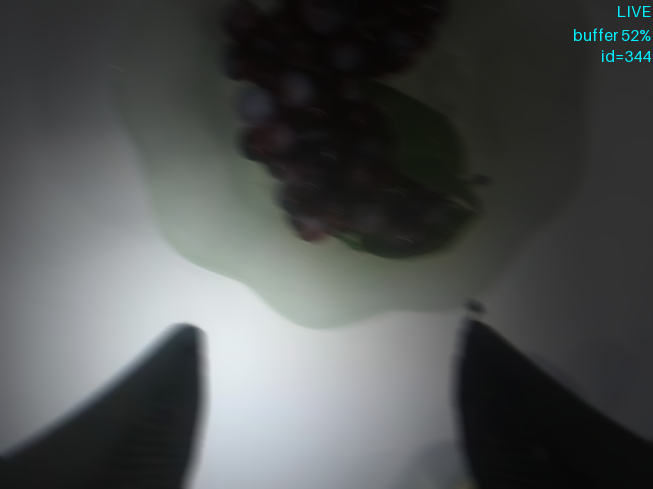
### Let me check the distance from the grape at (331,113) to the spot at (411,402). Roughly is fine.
The direct distance between the grape at (331,113) and the spot at (411,402) works out to 7 inches.

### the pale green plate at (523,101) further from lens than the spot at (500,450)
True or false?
True

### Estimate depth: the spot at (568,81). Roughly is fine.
The spot at (568,81) lies at roughly 11 inches from the camera.

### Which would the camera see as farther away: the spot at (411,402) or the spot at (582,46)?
In this photo, of the spot at (411,402) and the spot at (582,46), the more distant one is the spot at (411,402).

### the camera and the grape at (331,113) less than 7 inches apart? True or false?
False

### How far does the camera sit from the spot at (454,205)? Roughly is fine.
The z-distance from the camera to the spot at (454,205) is 10 inches.

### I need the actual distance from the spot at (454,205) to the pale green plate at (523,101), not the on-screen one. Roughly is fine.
The spot at (454,205) and the pale green plate at (523,101) sit about 3 inches from each other.

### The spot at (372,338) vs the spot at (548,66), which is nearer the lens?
Of the spot at (548,66) and the spot at (372,338), the one nearer the lens is the spot at (548,66).

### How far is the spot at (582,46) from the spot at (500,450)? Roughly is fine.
The actual distance between the spot at (582,46) and the spot at (500,450) is close to 9 inches.

